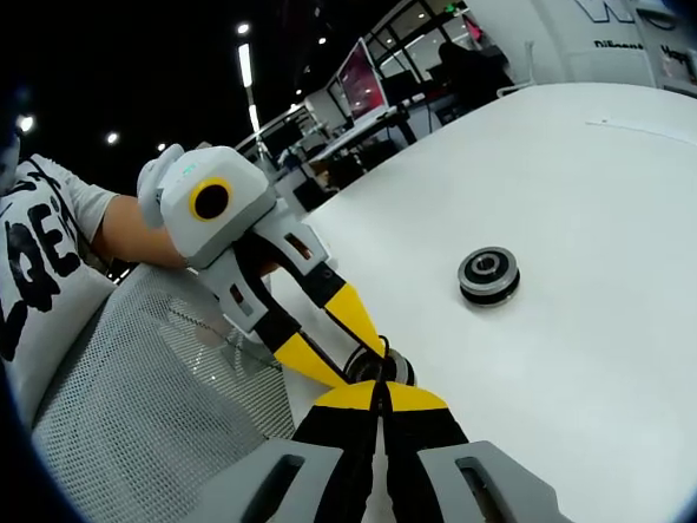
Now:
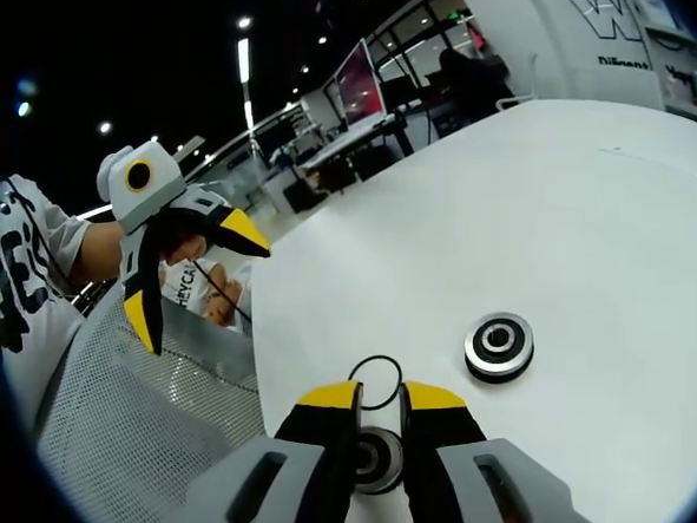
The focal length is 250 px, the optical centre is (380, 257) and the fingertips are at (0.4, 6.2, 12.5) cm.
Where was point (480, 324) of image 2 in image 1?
[471, 256]
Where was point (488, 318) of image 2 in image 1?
[478, 252]
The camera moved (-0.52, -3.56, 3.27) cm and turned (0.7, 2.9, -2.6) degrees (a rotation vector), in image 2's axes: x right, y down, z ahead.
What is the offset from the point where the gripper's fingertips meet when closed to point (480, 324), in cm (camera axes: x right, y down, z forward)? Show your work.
Same point in image 1: (471, 256)
Lens distortion: too large to triangulate
Estimated depth ~ 13.8 cm
Right of the camera ~ 6.0 cm
Down from the camera ~ 4.0 cm
Offset = (right, down, depth) - fingertips = (6.0, 4.0, 13.8) - (0.4, 6.2, 12.5) = (5.6, -2.2, 1.3) cm
Would closing now pinch that exact spot? no
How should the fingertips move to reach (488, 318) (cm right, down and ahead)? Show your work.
Same point in image 1: (478, 252)
Lens distortion: too large to triangulate
Estimated depth ~ 13.8 cm
Right of the camera ~ 6.5 cm
Down from the camera ~ 3.6 cm
Offset = (right, down, depth) - fingertips = (6.5, 3.6, 13.8) - (0.4, 6.2, 12.5) = (6.1, -2.6, 1.3) cm
Would closing now pinch that exact spot? no
